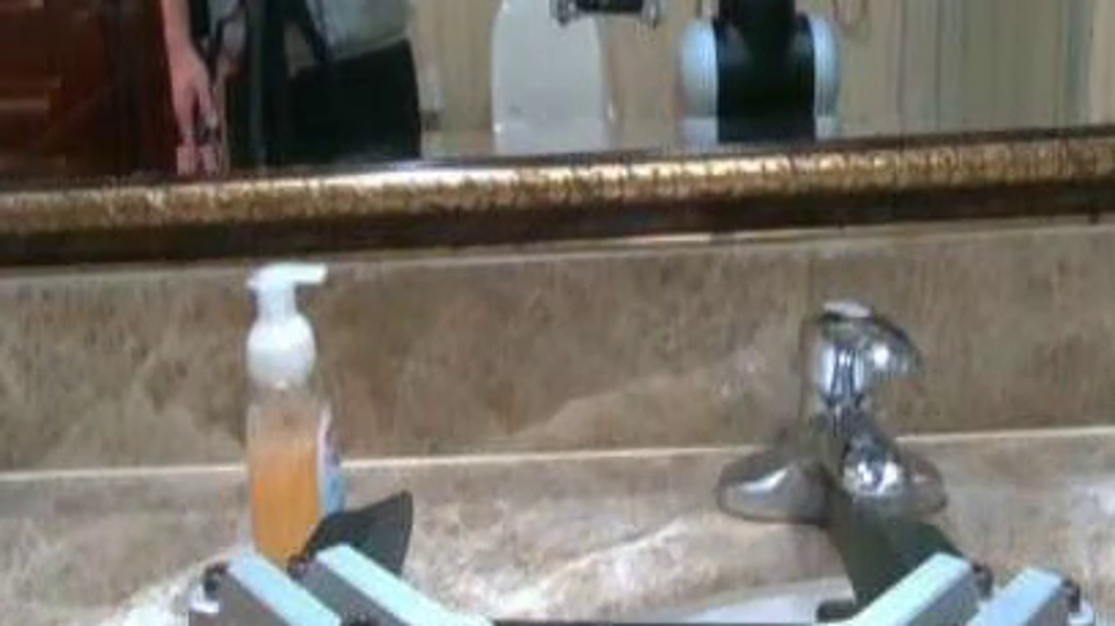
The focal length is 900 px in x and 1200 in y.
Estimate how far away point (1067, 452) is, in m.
0.574
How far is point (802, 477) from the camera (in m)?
0.521
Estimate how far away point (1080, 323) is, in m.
0.578
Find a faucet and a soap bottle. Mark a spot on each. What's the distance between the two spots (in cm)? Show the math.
Faucet: at (843, 425), depth ≈ 49.8 cm
Soap bottle: at (285, 425), depth ≈ 48.9 cm
Offset across the image ≈ 30.7 cm
Depth offset = 49.8 − 48.9 = 0.9 cm
Distance = √(offset across the image² + depth offset²) = √(30.7² + 0.9²) = 30.7 cm
